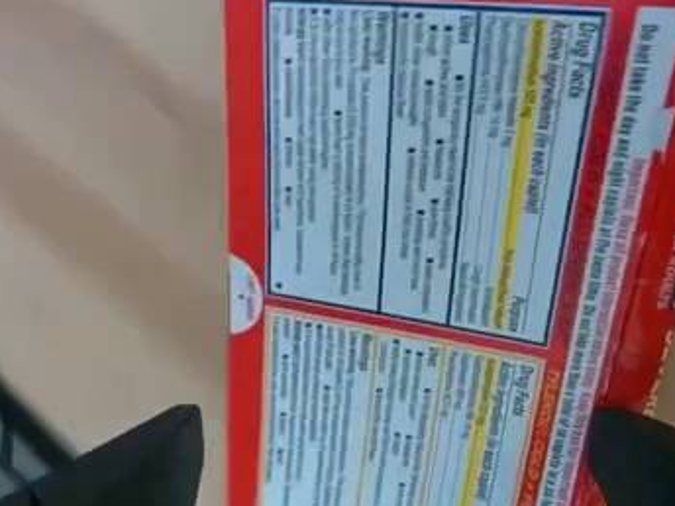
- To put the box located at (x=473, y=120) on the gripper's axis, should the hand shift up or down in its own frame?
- up
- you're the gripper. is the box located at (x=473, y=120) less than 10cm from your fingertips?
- yes
